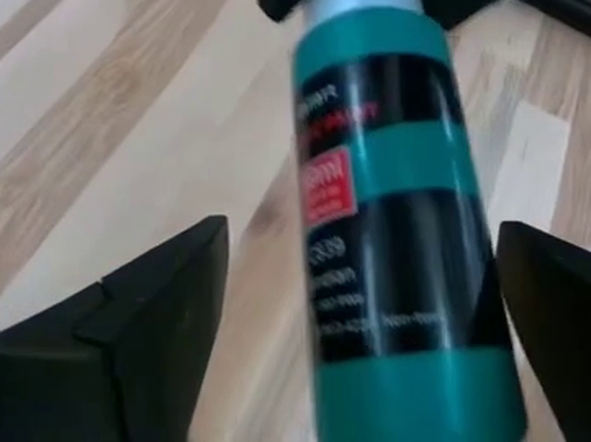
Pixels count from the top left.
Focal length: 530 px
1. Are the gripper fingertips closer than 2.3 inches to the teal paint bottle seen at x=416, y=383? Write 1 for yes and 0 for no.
1
